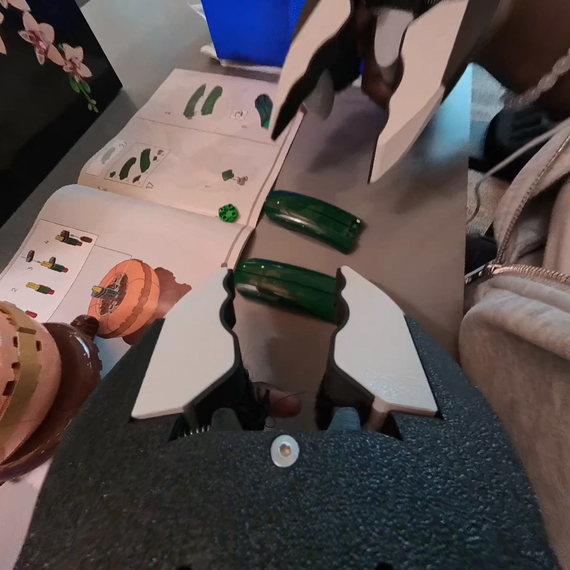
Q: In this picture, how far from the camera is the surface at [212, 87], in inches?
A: approximately 11in
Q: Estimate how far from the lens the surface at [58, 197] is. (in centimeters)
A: approximately 21cm
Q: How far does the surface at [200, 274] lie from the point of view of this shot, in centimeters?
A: approximately 18cm
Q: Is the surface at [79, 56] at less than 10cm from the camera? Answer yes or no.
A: no
